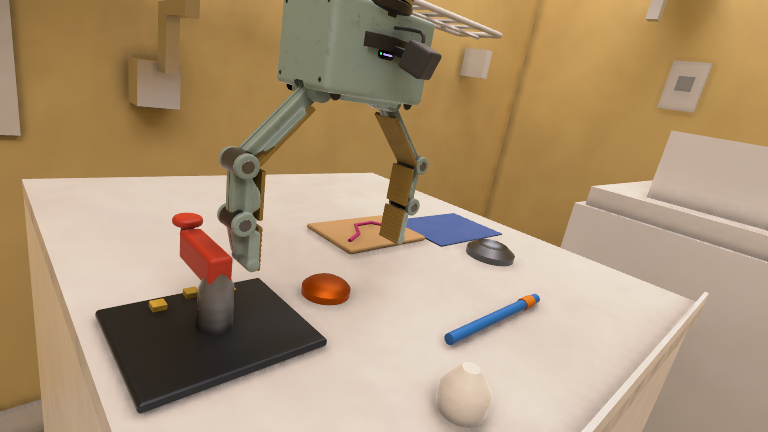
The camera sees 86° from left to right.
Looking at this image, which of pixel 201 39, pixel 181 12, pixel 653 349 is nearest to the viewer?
pixel 653 349

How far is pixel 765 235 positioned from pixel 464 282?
72.9 centimetres

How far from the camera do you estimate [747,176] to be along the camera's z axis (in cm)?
91.5

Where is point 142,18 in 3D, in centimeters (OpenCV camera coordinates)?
(-61.3, -50.1, 105.4)

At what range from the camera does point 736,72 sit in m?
1.658

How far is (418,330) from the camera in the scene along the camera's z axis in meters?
0.421

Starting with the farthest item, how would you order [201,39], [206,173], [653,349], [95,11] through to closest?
1. [206,173]
2. [201,39]
3. [95,11]
4. [653,349]

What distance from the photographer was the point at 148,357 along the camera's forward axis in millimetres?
308

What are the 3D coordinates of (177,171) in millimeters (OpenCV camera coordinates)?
(-614, -132, 1236)

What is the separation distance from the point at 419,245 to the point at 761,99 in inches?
69.89

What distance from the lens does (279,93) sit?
137.4cm

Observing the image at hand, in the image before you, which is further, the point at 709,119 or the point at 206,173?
the point at 709,119

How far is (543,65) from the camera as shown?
2212 millimetres

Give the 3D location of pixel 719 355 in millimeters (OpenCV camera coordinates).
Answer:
(725, 301, 897)

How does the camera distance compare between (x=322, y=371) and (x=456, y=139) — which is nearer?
(x=322, y=371)

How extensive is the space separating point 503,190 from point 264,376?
2.284 metres

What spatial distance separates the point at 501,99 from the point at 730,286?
1.597 meters

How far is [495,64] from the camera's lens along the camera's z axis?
2.122 meters

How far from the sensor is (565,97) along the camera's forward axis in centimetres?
214.4

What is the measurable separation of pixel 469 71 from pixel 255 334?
1.801m

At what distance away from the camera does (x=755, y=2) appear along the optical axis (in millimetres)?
1601

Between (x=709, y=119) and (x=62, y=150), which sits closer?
(x=62, y=150)

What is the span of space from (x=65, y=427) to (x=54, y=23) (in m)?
0.917
